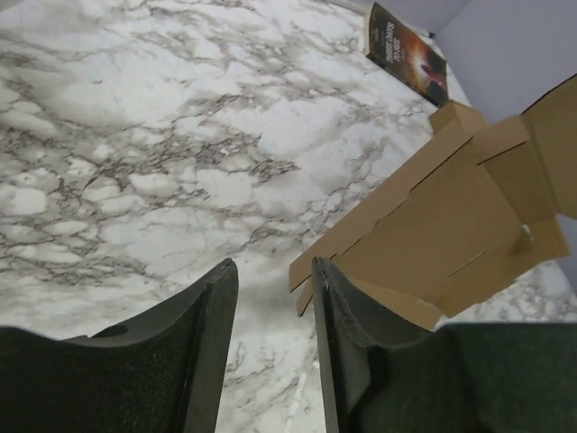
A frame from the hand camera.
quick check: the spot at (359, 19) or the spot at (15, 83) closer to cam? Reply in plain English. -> Should be the spot at (15, 83).
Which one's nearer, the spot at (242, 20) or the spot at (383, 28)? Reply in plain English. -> The spot at (242, 20).
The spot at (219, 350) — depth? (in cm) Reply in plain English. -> Looks like 9.8 centimeters.
